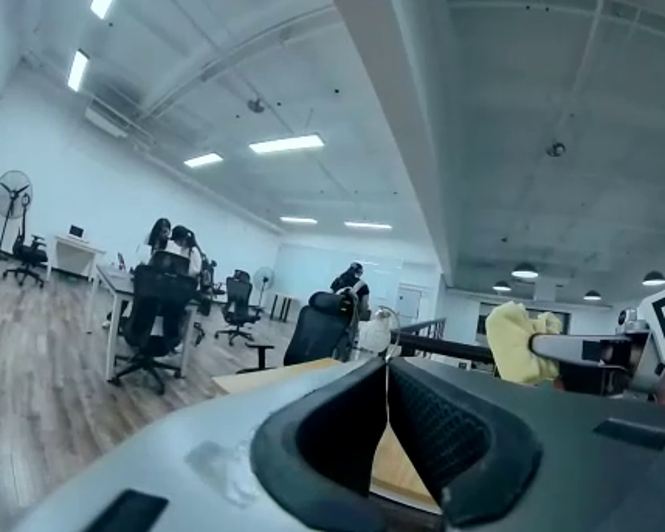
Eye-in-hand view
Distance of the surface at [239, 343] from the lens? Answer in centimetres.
About 379.5 centimetres.

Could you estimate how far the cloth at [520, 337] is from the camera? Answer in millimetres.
Roughly 202 millimetres from the viewpoint.

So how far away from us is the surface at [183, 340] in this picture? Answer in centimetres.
214.0 centimetres from the camera.

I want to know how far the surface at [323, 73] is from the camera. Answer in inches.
Somewhere near 94.6 inches.

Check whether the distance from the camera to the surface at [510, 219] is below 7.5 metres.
yep

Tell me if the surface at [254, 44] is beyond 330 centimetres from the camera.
nope

